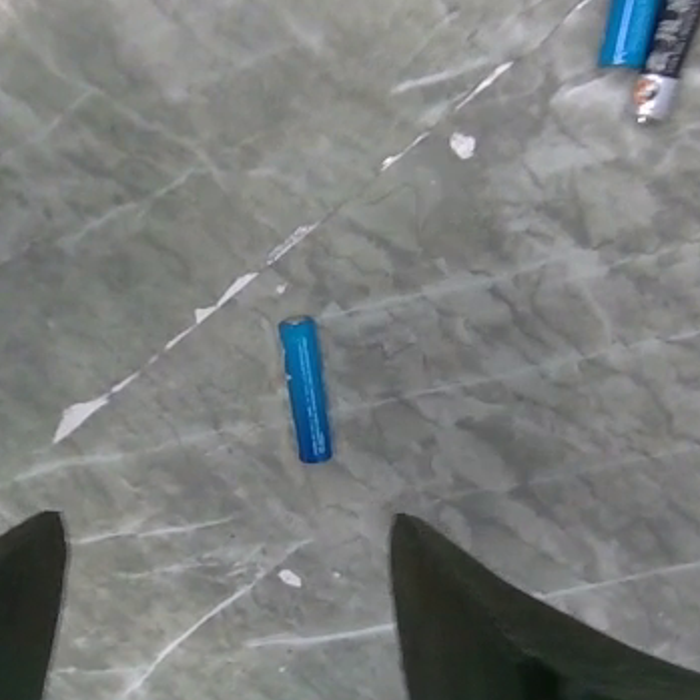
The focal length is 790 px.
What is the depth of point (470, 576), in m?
0.108
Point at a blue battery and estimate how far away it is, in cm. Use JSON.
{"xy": [305, 376], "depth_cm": 22.6}
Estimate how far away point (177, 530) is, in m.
0.264
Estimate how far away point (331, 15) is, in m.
0.197
